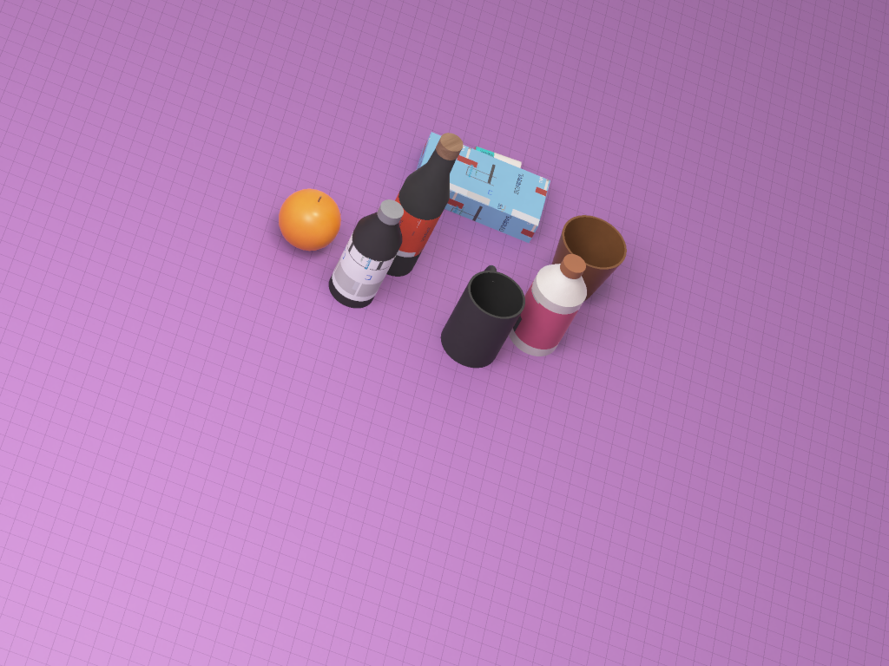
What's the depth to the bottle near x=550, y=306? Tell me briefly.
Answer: I'd say 3.99 metres.
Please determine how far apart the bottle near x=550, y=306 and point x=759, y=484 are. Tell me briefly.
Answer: The distance is about 0.36 metres.
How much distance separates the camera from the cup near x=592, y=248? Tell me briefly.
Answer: Maybe 4.16 metres.
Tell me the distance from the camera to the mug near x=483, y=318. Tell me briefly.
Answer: Looks like 3.95 metres.
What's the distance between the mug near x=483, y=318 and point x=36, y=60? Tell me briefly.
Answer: Close to 0.68 metres.
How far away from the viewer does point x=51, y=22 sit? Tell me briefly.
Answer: Looks like 4.14 metres.
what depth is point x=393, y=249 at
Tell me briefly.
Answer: That's 3.94 metres.
